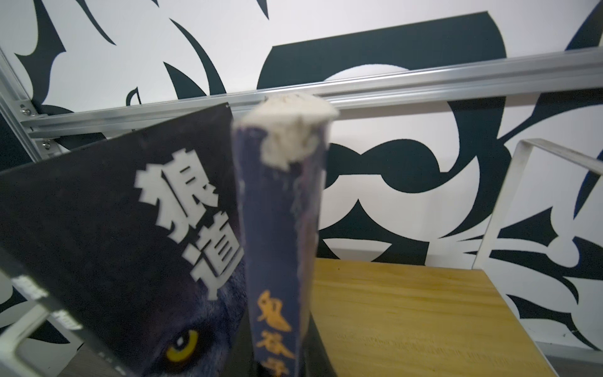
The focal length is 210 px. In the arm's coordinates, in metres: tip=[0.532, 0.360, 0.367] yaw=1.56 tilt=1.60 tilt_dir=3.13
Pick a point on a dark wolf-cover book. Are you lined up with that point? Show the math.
Dark wolf-cover book: at (114, 244)
Spot straight below the gripper: below the image
Error right in the image ≈ -0.077 m
Error up in the image ≈ 0.017 m
Image right, in the arm's axes = (cos(yaw), sin(yaw)) = (cos(1.56), sin(1.56)) = (0.011, 1.000)
Image up, in the arm's axes = (-sin(yaw), cos(yaw)) = (-1.000, 0.011)
Move = error right · image right + error up · image up = -0.077 · (0.011, 1.000) + 0.017 · (-1.000, 0.011) = (-0.018, -0.077) m
Target = tip + move = (0.532, 0.360) + (-0.018, -0.077) = (0.514, 0.283) m
Length of the move = √((-0.018)² + (-0.077)²) = 0.079 m
Lined up (within 0.02 m)? 0.079 ≥ 0.02, so no
